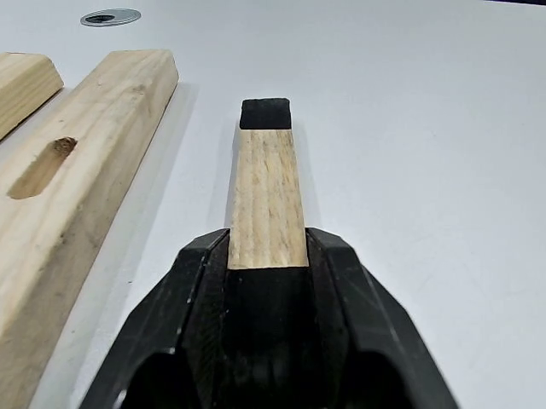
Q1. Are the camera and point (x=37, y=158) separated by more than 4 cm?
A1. yes

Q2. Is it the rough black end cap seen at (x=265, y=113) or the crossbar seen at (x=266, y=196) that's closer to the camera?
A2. The crossbar is closer to the camera.

